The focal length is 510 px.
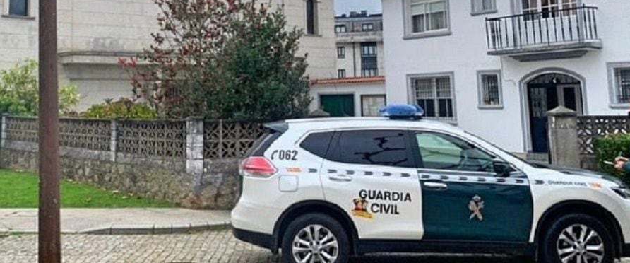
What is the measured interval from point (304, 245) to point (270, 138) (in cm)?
139

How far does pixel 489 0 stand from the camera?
17507mm

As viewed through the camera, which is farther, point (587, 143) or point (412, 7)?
point (412, 7)

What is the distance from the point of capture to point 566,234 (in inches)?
222

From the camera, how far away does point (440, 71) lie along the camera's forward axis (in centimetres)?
1866

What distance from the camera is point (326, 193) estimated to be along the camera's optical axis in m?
5.89

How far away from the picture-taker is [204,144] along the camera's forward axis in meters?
10.4

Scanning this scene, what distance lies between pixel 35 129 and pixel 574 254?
50.8 ft

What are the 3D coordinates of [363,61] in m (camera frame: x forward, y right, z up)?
(59.24, 5.64, 8.09)

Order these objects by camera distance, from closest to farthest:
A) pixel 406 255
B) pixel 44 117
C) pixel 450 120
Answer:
pixel 44 117, pixel 406 255, pixel 450 120

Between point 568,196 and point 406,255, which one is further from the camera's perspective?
point 406,255

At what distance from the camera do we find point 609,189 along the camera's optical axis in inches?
222

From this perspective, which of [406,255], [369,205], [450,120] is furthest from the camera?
[450,120]

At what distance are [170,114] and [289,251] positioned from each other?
25.0 feet

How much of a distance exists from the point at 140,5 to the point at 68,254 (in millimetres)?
17501

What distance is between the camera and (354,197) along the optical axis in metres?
5.88

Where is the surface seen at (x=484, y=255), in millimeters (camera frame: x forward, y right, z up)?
(6664, 2237, -1632)

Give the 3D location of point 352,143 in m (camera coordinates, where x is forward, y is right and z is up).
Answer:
(6.16, 0.46, -0.15)

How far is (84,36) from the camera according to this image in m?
21.4

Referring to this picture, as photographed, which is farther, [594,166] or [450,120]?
[450,120]

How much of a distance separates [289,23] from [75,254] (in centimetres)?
2042

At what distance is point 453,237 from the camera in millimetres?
5792

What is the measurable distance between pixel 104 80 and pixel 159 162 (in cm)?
1224
